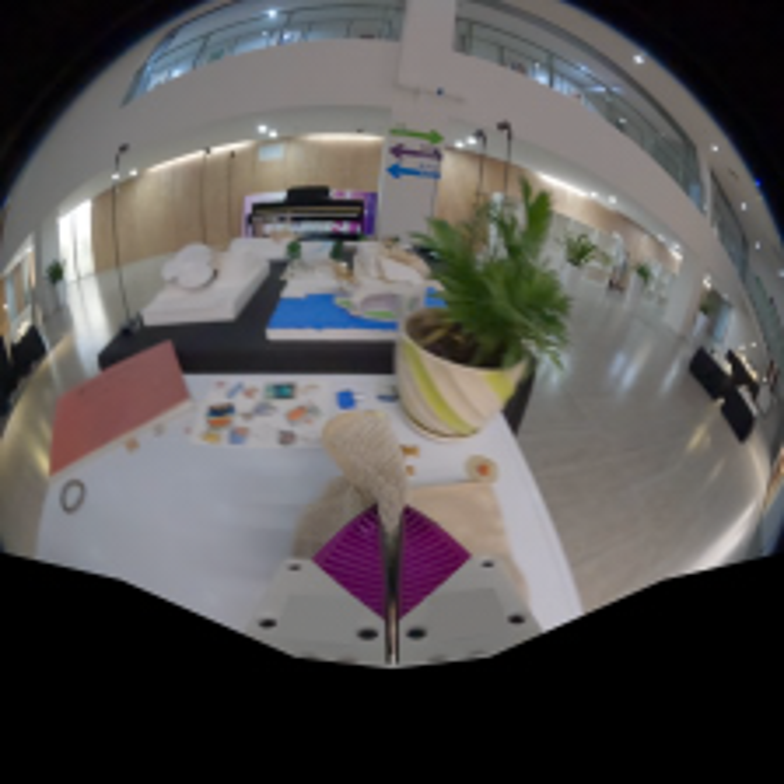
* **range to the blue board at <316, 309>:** 0.73 m.
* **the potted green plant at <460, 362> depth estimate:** 0.42 m.
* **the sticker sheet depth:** 0.45 m.
